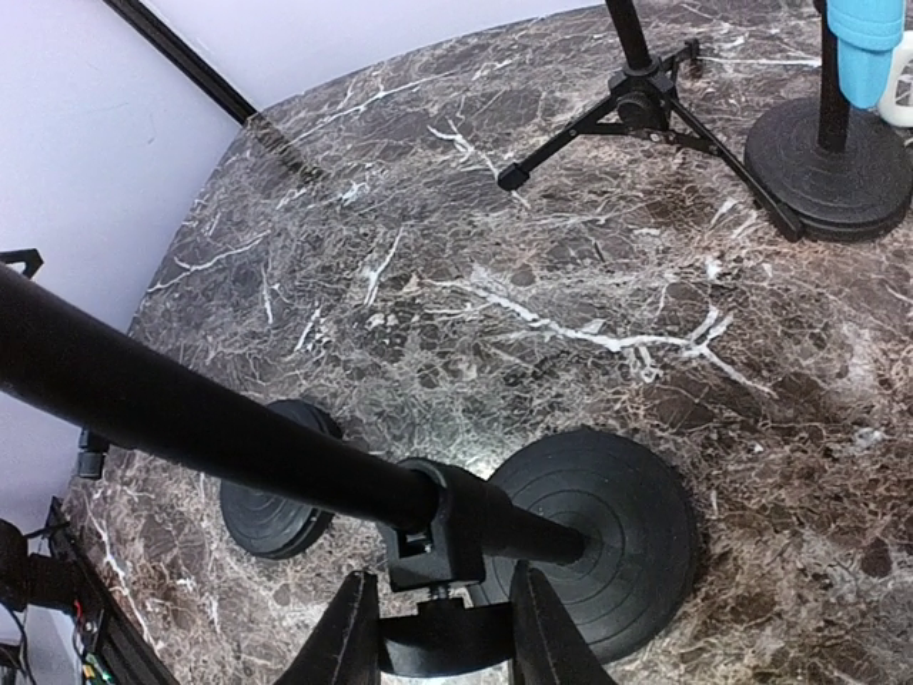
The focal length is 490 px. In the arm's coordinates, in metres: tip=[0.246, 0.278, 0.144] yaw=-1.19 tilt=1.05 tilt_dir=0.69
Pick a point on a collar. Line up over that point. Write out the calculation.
Collar: at (460, 535)
Going straight down, the gripper lands at: (444, 591)
Error right in the picture ≈ 0.008 m
Error up in the picture ≈ 0.011 m
Picture right, in the arm's axes = (cos(yaw), sin(yaw)) = (cos(-1.19), sin(-1.19)) = (0.372, -0.928)
Picture up, in the arm's axes = (-sin(yaw), cos(yaw)) = (0.928, 0.372)
Move = error right * picture right + error up * picture up = 0.008 * (0.372, -0.928) + 0.011 * (0.928, 0.372) = (0.013, -0.003) m
Goal = tip + move = (0.246, 0.278) + (0.013, -0.003) = (0.259, 0.275) m
Distance to move = sqrt(0.013^2 + (-0.003)^2) = 0.013 m
Already lined up (within 0.02 m)? 0.013 < 0.02, so yes
